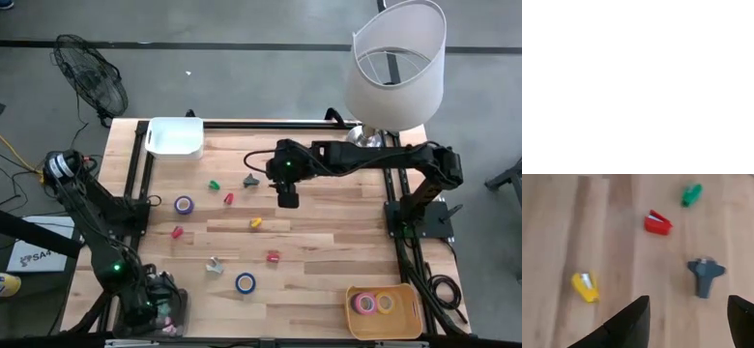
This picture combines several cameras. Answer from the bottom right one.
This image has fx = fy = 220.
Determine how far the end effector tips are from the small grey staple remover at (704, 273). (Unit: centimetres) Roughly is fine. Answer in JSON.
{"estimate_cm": 16}
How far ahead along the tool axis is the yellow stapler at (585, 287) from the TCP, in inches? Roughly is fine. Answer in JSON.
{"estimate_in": 6}
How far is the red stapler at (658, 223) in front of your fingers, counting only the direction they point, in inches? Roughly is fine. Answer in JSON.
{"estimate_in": 8}
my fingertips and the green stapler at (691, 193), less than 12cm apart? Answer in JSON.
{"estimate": false}
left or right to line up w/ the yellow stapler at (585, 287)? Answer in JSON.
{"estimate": "left"}
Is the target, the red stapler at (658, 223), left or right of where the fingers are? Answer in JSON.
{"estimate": "left"}
